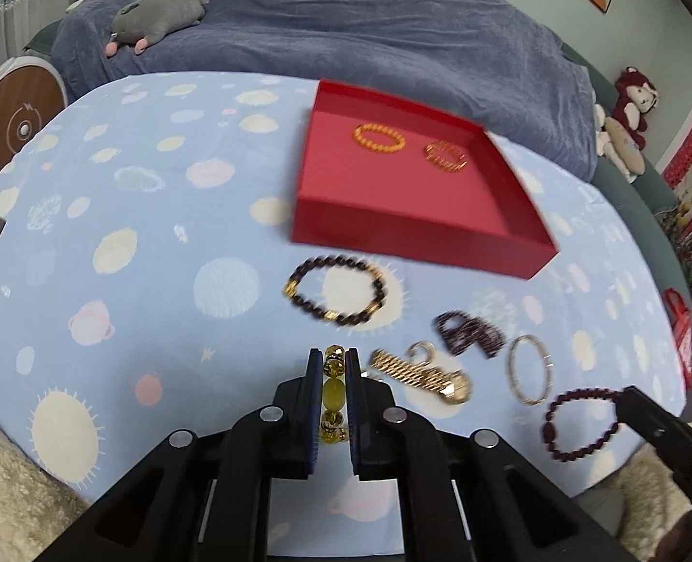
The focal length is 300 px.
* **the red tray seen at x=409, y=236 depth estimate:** 21.4 centimetres
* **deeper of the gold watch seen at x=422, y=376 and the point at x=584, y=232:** the point at x=584, y=232
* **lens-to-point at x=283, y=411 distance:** 7.8 centimetres
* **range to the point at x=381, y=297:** 21.1 centimetres
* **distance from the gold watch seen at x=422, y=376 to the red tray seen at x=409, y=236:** 10.0 centimetres
